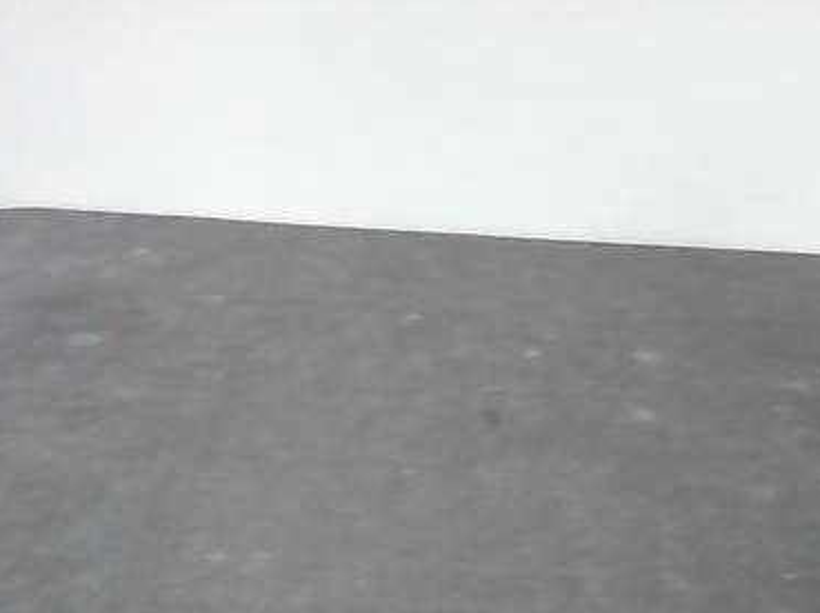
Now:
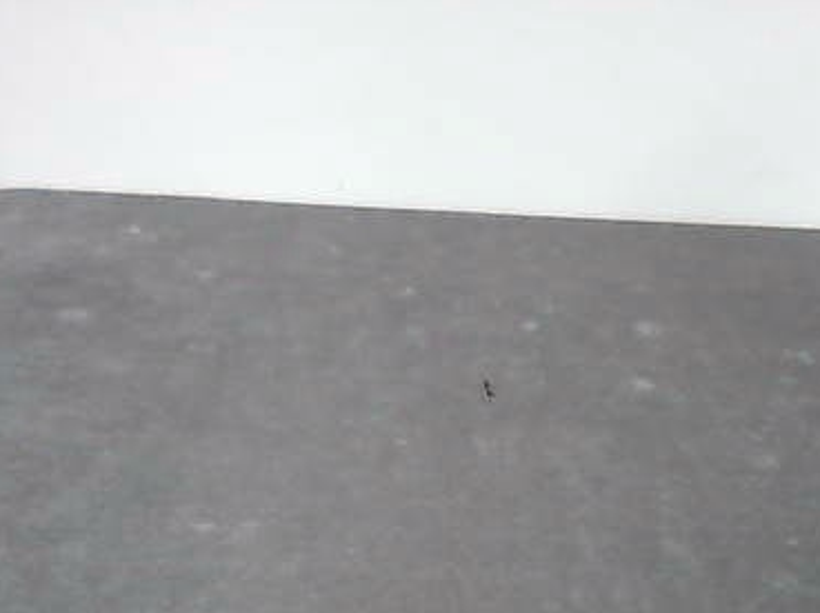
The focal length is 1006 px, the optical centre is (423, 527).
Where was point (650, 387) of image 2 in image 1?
[651, 417]
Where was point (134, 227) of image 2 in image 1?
[143, 249]
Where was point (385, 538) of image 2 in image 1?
[394, 569]
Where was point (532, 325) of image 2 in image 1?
[534, 352]
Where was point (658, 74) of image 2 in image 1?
[660, 103]
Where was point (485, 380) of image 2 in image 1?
[489, 409]
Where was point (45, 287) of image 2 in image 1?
[57, 310]
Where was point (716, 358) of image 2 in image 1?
[716, 388]
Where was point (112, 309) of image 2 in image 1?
[123, 333]
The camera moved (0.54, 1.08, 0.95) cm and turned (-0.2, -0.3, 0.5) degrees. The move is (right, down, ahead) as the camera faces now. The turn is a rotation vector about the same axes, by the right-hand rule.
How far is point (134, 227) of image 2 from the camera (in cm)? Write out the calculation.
Same point in image 1: (143, 249)
Lens distortion: small
With the camera's turn undone = (143, 249) rotated by (0.2, 0.3, -0.5) degrees = (146, 248)
Disparity in y = 248 - 227 = 21 px
Pixels from centre = 248 - 527 = -279 px
Depth = (focal length * move down - pixels from centre * move ahead) / disparity = (1006 * 1.08 - (-279) * 0.95) / 21 = (1086.48 - (-265.05)) / 21 = 1351.53 / 21 = 64.4 cm
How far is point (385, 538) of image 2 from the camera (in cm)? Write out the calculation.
Same point in image 1: (394, 569)
Lens distortion: small
With the camera's turn undone = (394, 569) rotated by (0.2, 0.3, -0.5) degrees = (400, 566)
Disparity in y = 566 - 538 = 28 px
Pixels from centre = 566 - 527 = 39 px
Depth = (focal length * move down - pixels from centre * move ahead) / disparity = (1006 * 1.08 - 39 * 0.95) / 28 = (1086.48 - 37.05) / 28 = 1049.43 / 28 = 37.5 cm
